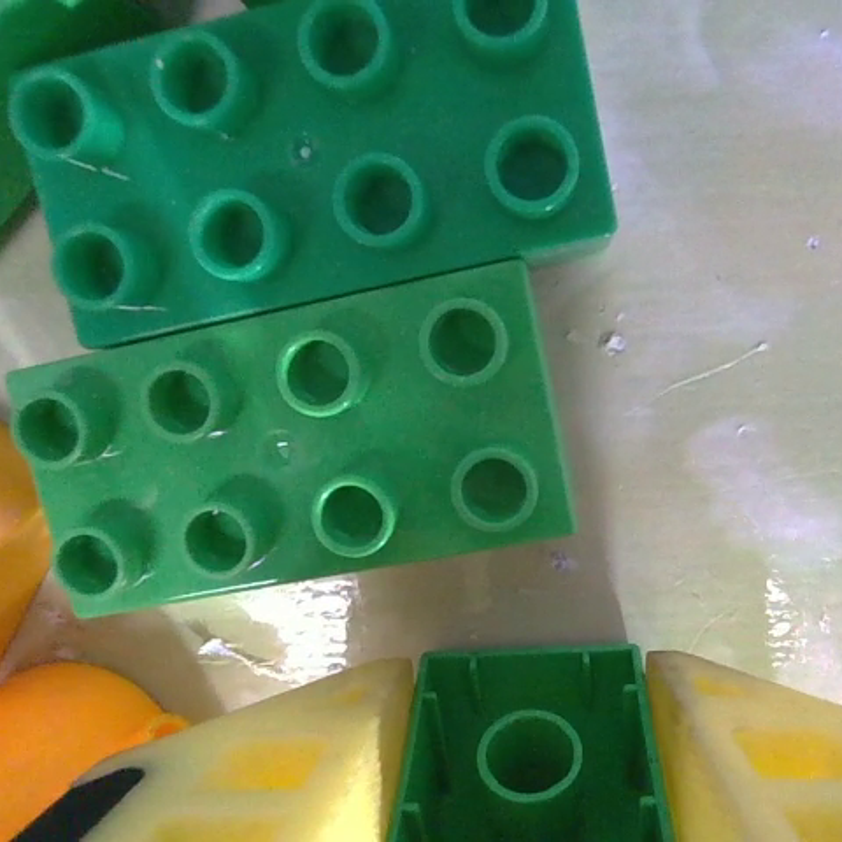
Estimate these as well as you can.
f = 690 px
What's the z-distance of the green lego at pixel 362,430 from the camera? Don't use digits. Answer: Three inches.
If I'm looking through this camera, how far away is the small green brick at pixel 534,744? Don't use digits. Answer: Three inches.
